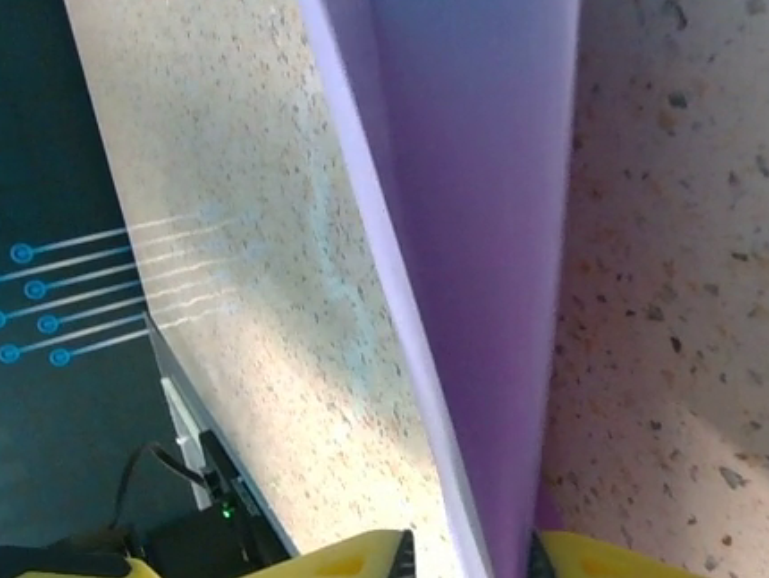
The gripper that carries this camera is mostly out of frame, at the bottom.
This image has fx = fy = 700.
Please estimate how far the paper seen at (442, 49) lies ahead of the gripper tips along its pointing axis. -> about 6.7cm
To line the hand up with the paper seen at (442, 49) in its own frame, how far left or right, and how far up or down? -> left: 0.5cm, up: 5.7cm
